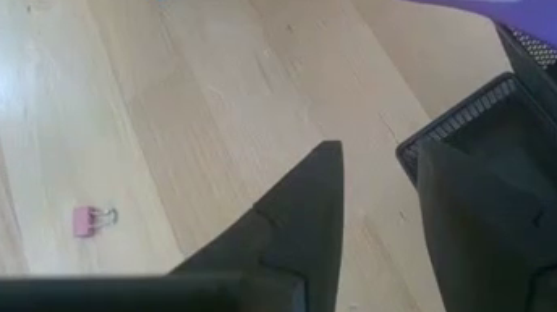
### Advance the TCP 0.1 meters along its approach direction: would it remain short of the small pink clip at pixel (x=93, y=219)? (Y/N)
Y

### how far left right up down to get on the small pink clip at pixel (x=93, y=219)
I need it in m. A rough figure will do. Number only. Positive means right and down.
-0.15, +0.11

